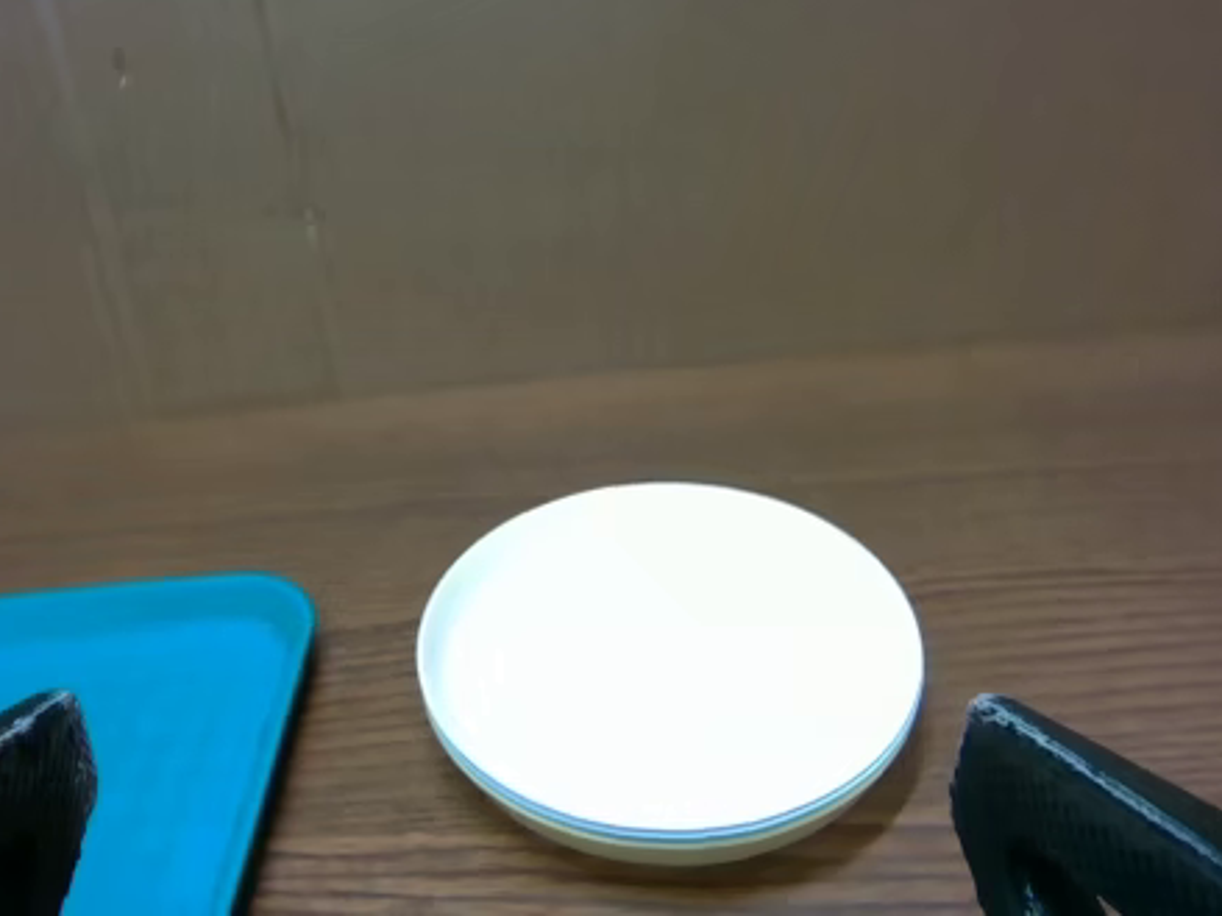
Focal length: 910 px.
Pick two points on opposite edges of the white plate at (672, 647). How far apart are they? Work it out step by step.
Physical span ≈ 17.7 cm
Opposite edges: (418, 662), (919, 662)
Apparent span = 919 − 418 = 501 px
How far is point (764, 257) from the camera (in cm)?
58.5
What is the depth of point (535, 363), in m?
0.626
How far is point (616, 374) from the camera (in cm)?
62.3
